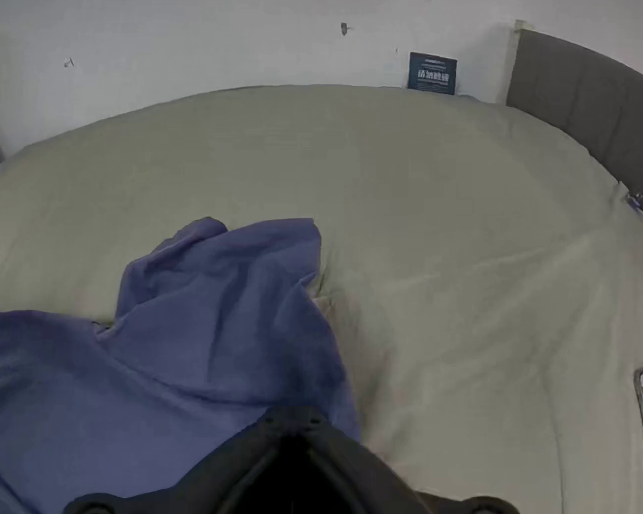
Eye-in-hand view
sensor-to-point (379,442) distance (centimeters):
14
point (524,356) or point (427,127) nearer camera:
point (524,356)
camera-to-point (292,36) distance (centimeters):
72
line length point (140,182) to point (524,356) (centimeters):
48
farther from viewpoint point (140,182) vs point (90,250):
point (140,182)
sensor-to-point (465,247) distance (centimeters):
25
